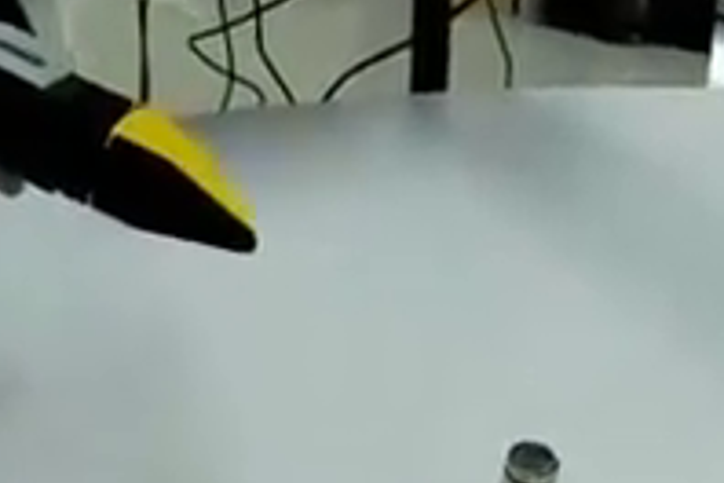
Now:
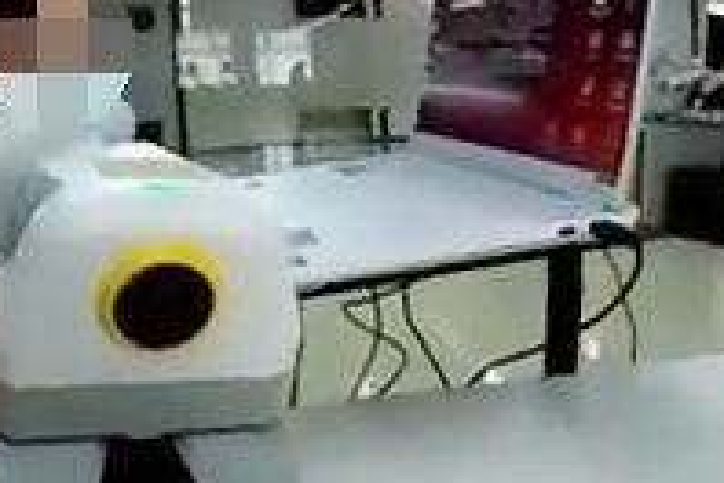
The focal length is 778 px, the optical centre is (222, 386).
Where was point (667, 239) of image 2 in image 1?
[545, 25]
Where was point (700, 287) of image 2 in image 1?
[581, 68]
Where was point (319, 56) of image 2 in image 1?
out of view
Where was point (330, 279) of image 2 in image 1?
out of view
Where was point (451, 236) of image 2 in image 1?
out of view
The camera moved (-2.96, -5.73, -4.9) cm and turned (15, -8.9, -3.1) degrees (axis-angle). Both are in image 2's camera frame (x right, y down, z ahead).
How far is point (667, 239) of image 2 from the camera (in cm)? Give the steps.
Same point in image 1: (545, 25)
Lens distortion: too large to triangulate
Estimated depth ≈ 439.7 cm
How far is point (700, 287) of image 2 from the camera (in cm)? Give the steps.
Same point in image 1: (581, 68)
Lens distortion: too large to triangulate
Estimated depth ≈ 344.7 cm
